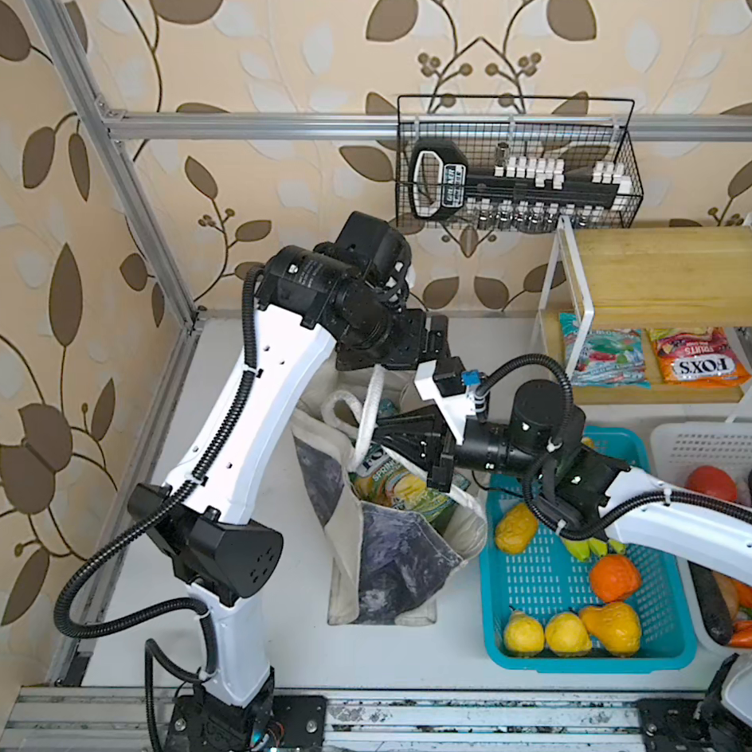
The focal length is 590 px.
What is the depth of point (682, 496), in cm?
54.5
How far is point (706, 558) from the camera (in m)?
0.516
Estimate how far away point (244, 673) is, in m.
0.626
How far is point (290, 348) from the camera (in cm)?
48.7
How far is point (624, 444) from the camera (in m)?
0.921
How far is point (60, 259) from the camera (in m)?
0.863
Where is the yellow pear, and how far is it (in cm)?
(617, 625), 78.1 cm
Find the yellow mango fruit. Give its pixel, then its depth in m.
(513, 534), 0.872 m
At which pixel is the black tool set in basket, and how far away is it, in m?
(521, 194), 0.852 m
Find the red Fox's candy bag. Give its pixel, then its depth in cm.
(687, 355), 91.4 cm
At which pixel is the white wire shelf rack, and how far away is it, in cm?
(637, 308), 77.6 cm
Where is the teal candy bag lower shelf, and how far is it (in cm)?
(608, 358), 90.2 cm
